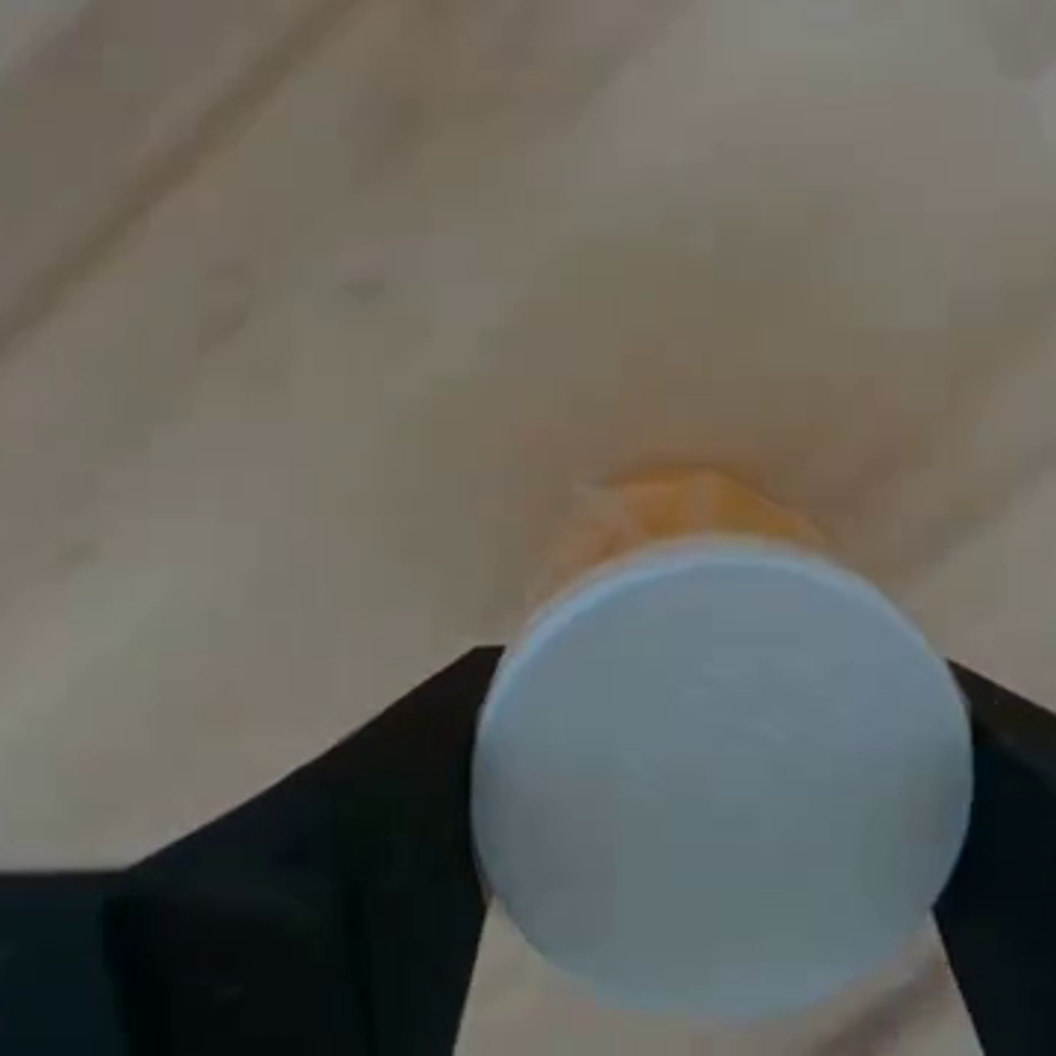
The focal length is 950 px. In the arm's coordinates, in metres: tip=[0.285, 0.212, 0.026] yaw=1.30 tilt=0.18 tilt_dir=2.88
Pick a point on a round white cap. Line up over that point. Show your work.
Round white cap: at (726, 770)
Spot straight below the gripper: (712, 702)
Error right in the picture ≈ -0.001 m
Error up in the picture ≈ 0.005 m (measured in the arm's xy plane; from this camera angle, the point appears below the landing spot)
Picture right, in the arm's axes = (cos(yaw), sin(yaw)) = (cos(1.30), sin(1.30)) = (0.267, 0.964)
Picture up, in the arm's axes = (-sin(yaw), cos(yaw)) = (-0.964, 0.267)
Move = error right × picture right + error up × picture up = -0.001 × (0.267, 0.964) + 0.005 × (-0.964, 0.267) = (-0.005, 0.000) m
Goal = tip + move = (0.285, 0.212) + (-0.005, 0.000) = (0.280, 0.212) m
Length of the move = √((-0.005)² + 0.000²) = 0.005 m
Lined up already (within 0.02 m)? 0.005 < 0.02, so yes
